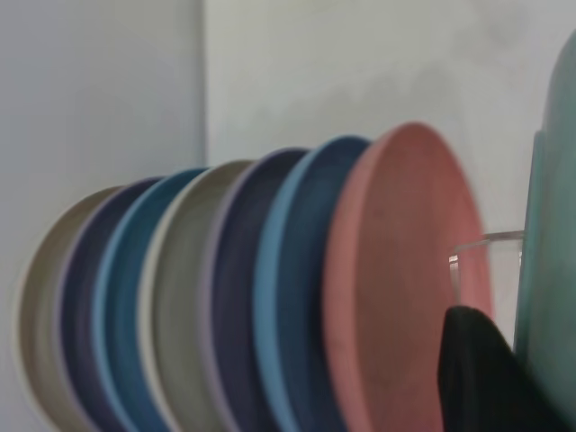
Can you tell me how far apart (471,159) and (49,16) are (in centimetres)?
36.4

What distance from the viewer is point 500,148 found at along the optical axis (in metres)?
0.40

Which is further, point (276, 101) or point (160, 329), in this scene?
point (276, 101)

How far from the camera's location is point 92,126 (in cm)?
49.7

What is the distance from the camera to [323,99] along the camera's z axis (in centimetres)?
48.5

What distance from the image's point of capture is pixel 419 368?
0.31 m

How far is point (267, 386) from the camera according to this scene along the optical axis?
0.845ft

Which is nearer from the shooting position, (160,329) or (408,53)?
(160,329)

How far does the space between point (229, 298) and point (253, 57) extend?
0.33m

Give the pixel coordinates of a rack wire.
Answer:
(486, 241)

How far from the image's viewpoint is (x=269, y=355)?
25.1 cm

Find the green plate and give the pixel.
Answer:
(550, 270)

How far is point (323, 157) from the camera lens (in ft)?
0.98

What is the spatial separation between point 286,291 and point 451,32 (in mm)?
275

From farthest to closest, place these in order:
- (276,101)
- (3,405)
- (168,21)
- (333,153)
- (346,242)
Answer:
(168,21) > (276,101) > (3,405) > (333,153) > (346,242)

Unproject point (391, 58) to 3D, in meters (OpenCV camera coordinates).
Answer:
(0.079, -0.133, 0.451)

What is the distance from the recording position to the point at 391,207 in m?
0.30

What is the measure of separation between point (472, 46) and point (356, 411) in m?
0.30

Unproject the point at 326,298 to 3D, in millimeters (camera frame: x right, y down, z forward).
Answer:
(14, 33, 241)
